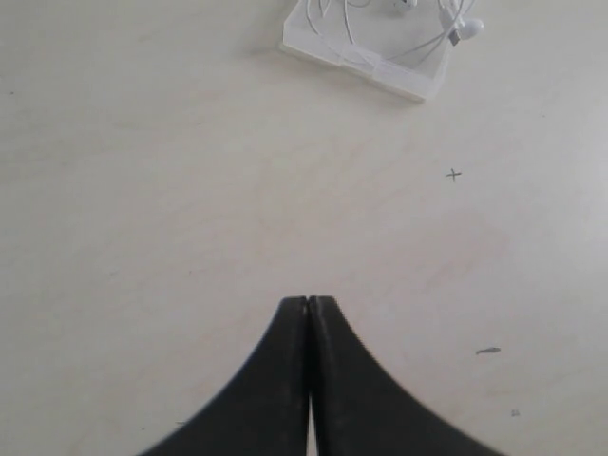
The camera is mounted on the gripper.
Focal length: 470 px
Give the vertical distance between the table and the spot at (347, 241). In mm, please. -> About 0 mm
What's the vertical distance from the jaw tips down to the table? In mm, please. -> About 134 mm
